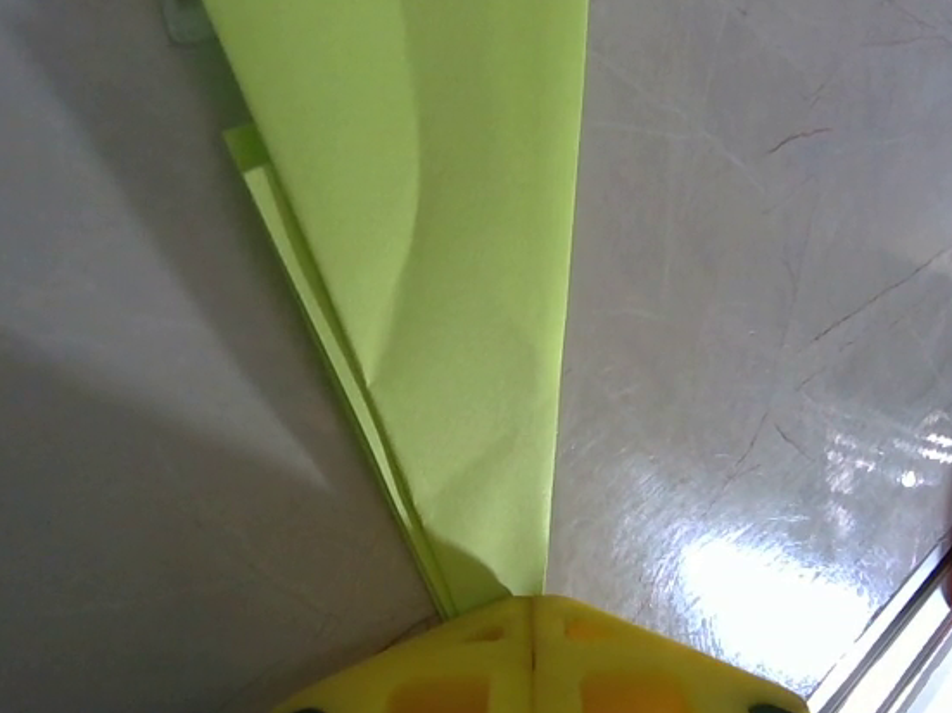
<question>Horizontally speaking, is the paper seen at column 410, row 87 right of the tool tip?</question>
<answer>nope</answer>
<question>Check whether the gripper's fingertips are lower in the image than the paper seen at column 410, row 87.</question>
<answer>yep</answer>
